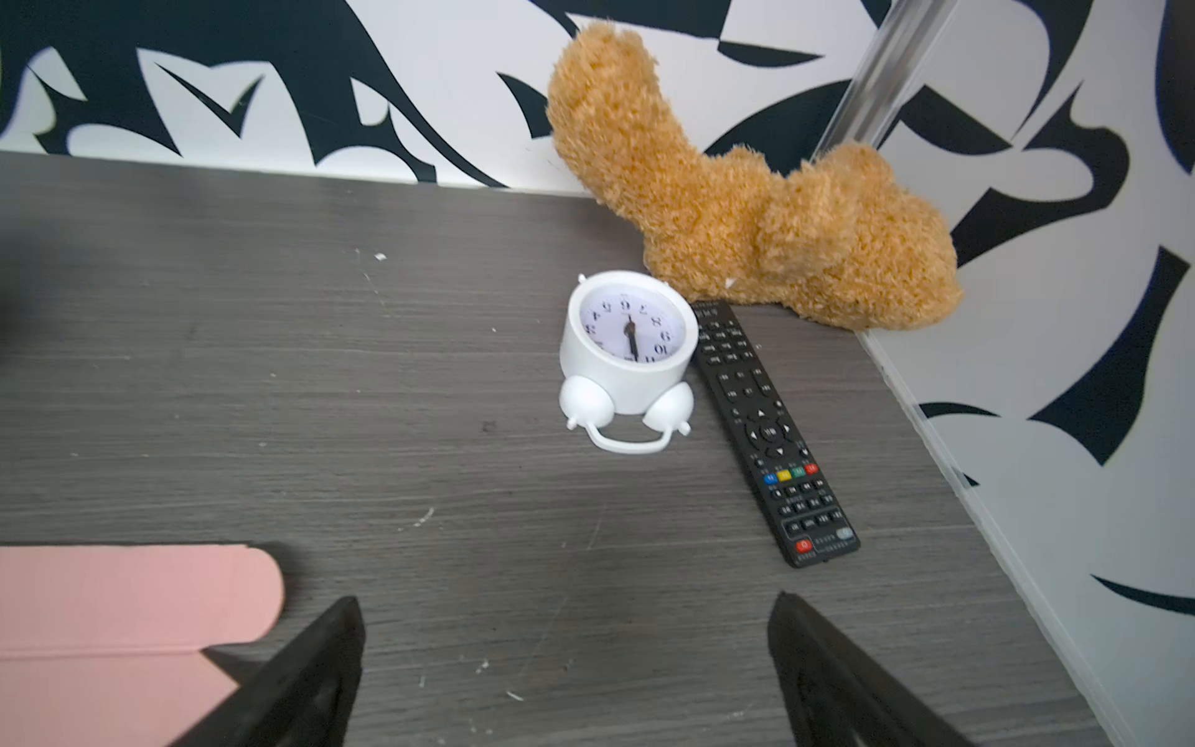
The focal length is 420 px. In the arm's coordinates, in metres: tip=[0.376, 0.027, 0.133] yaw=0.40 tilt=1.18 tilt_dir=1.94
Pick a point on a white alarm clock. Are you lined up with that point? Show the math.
White alarm clock: pixel (628, 343)
Spot straight below the gripper: (558, 688)
Error right in the image: about 0.039 m
Error up in the image: about 0.177 m
Image right, in the arm's axes = (cos(yaw), sin(yaw)) = (cos(0.40), sin(0.40)) = (0.921, 0.389)
Image up, in the arm's axes = (-sin(yaw), cos(yaw)) = (-0.389, 0.921)
Move = error right * image right + error up * image up = 0.039 * (0.921, 0.389) + 0.177 * (-0.389, 0.921) = (-0.033, 0.178) m
Target = tip + move = (0.376, 0.027) + (-0.033, 0.178) = (0.343, 0.205) m
Distance to move = sqrt((-0.033)^2 + 0.178^2) = 0.181 m
Lined up (within 0.02 m)? 0.181 >= 0.02, so no
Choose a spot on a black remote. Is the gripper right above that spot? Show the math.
Black remote: pixel (798, 502)
Spot straight below the gripper: (558, 688)
Error right in the image: about 0.135 m
Error up in the image: about 0.084 m
Image right, in the arm's axes = (cos(yaw), sin(yaw)) = (cos(0.40), sin(0.40)) = (0.921, 0.389)
Image up, in the arm's axes = (-sin(yaw), cos(yaw)) = (-0.389, 0.921)
Move = error right * image right + error up * image up = 0.135 * (0.921, 0.389) + 0.084 * (-0.389, 0.921) = (0.092, 0.130) m
Target = tip + move = (0.376, 0.027) + (0.092, 0.130) = (0.468, 0.157) m
Distance to move = sqrt(0.092^2 + 0.130^2) = 0.159 m
Lined up (within 0.02 m)? 0.159 >= 0.02, so no
